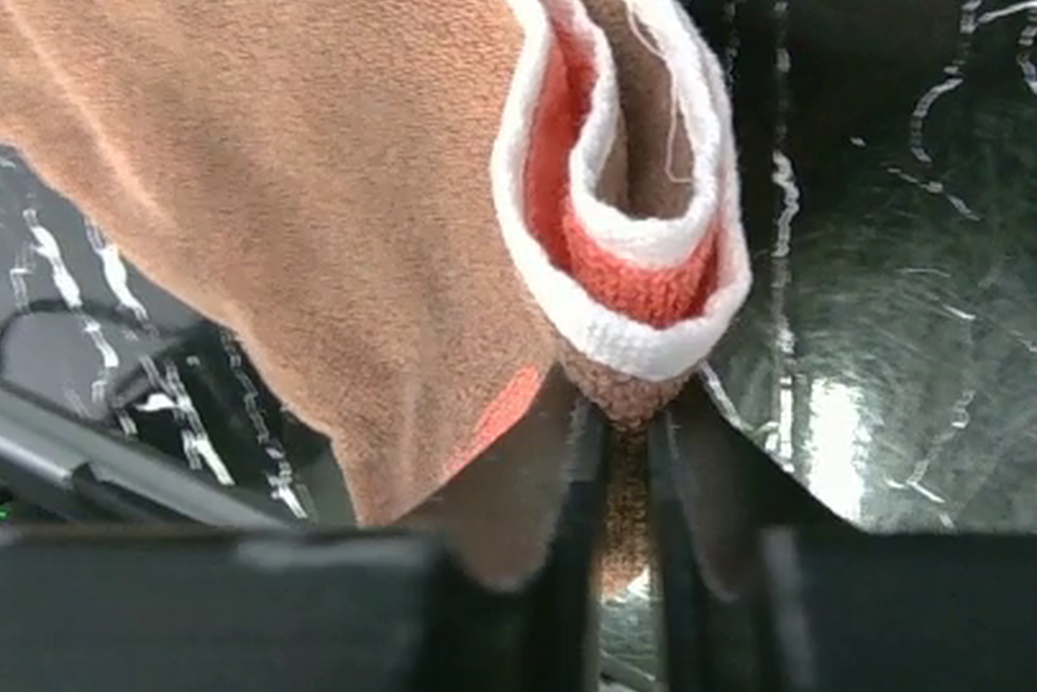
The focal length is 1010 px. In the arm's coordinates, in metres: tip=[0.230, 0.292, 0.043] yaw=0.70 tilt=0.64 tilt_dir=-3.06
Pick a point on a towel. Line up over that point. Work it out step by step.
Towel: at (408, 129)
Where the gripper would land: (728, 257)
Error right in the picture ≈ -0.055 m
Error up in the picture ≈ 0.019 m
Picture right, in the arm's axes = (cos(yaw), sin(yaw)) = (cos(0.70), sin(0.70)) = (0.765, 0.644)
Picture up, in the arm's axes = (-sin(yaw), cos(yaw)) = (-0.644, 0.765)
Move = error right × picture right + error up × picture up = -0.055 × (0.765, 0.644) + 0.019 × (-0.644, 0.765) = (-0.054, -0.021) m
Goal = tip + move = (0.230, 0.292) + (-0.054, -0.021) = (0.176, 0.271) m
Length of the move = √((-0.054)² + (-0.021)²) = 0.058 m
Lined up before moving (within 0.02 m)? 0.058 ≥ 0.02, so no
